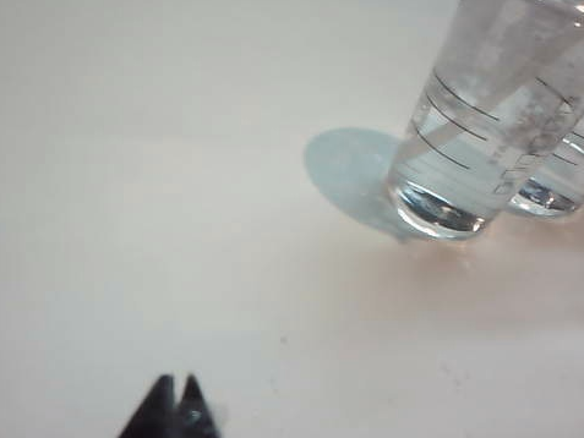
Is the large coffee cup at pixel (491, 100) left or right of the robot hand?
Right for the large coffee cup at pixel (491, 100).
In this picture, how far from the camera is the large coffee cup at pixel (491, 100), in mm?
It's 243 millimeters away.
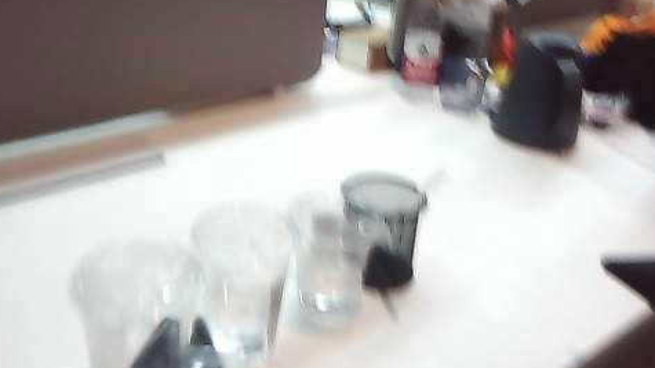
Is the large coffee cup left or right of the robot hand?
Left for the large coffee cup.
In this picture, how far from the camera is the large coffee cup, in mm?
It's 418 millimeters away.
